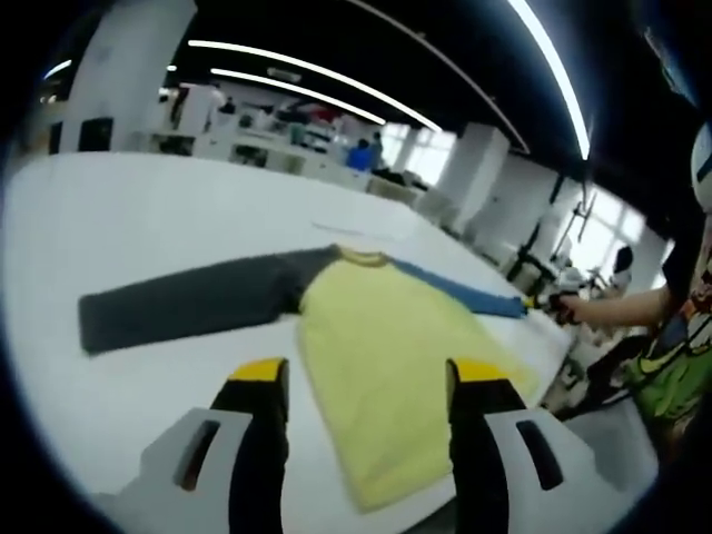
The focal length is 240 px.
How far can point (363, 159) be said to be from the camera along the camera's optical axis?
2628 millimetres

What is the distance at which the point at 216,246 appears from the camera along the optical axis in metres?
0.333

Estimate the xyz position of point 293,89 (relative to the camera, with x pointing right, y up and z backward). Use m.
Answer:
(-1.890, 4.485, -4.777)

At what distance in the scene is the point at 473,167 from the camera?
3855 millimetres

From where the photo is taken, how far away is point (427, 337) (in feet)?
1.101

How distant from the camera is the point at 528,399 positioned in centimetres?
26.2

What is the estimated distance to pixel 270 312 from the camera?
0.265 m

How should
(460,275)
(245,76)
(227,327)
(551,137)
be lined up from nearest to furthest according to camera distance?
(227,327) < (460,275) < (551,137) < (245,76)

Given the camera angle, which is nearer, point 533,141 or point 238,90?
point 533,141

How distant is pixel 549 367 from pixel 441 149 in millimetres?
5501

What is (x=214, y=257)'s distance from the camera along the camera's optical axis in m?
0.307

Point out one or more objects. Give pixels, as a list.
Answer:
- person (668, 334)
- white table (146, 213)

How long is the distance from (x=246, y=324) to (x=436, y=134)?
600.5 centimetres

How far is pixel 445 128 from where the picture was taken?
483.5cm

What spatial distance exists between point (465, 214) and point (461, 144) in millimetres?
1495

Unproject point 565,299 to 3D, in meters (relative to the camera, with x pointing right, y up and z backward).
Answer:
(0.507, -0.098, -0.433)

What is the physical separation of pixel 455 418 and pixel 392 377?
18.8 centimetres

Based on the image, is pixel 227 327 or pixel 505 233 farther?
pixel 505 233
